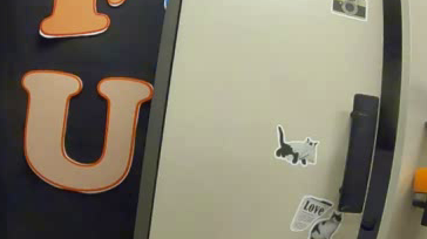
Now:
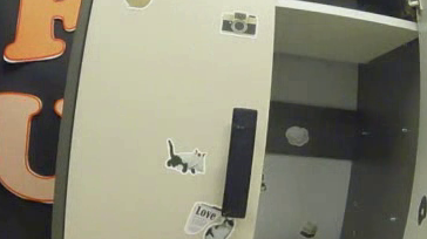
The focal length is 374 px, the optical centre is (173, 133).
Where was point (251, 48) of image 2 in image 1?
[362, 31]
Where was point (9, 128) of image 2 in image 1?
[44, 109]
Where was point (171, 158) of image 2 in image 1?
[281, 147]
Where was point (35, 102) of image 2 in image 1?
[75, 82]
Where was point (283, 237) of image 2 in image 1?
hidden
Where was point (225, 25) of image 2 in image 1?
[336, 5]
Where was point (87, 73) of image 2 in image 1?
[183, 50]
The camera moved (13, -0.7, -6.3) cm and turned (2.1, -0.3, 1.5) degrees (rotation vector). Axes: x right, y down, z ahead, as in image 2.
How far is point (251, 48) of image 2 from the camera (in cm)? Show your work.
In image 1: (362, 31)
Lens distortion: too large to triangulate
Depth ≈ 48.1 cm
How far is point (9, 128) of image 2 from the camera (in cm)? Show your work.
In image 1: (44, 109)
Lens distortion: too large to triangulate
Depth ≈ 97.6 cm
